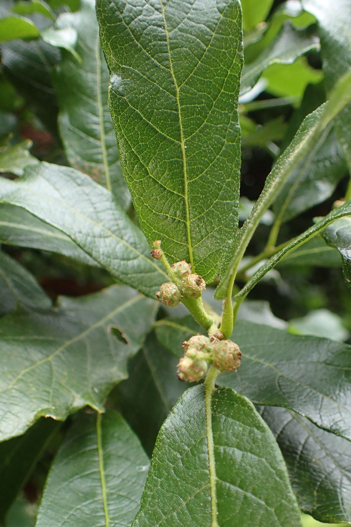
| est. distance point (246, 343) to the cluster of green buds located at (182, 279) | 0.04 meters |
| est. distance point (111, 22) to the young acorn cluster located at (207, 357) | 0.07 meters |
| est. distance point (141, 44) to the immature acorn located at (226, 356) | 0.07 meters |
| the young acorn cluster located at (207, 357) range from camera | 0.11 meters |
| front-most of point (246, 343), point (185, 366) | point (185, 366) |
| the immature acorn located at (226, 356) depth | 0.11 meters |
